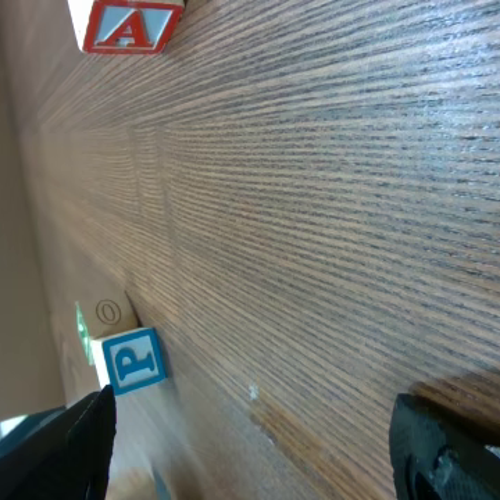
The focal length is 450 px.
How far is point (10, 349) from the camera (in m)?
0.728
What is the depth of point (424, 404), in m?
0.090
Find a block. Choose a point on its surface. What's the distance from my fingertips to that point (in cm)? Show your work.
Where the fingertips would meet: pixel (254, 414), depth ≈ 9.5 cm
Block: pixel (122, 27), depth ≈ 14.6 cm
Forward = object depth - fingertip depth = 14.6 - 9.5 = 5.1 cm
Right of the fingertips ≈ -4.3 cm
Down from the fingertips ≈ -10.7 cm
Distance = sqrt(forward^2 + right^2 + down^2) = sqrt(5.1^2 + (-4.3)^2 + (-10.7)^2) = 12.6 cm
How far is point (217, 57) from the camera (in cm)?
13.1
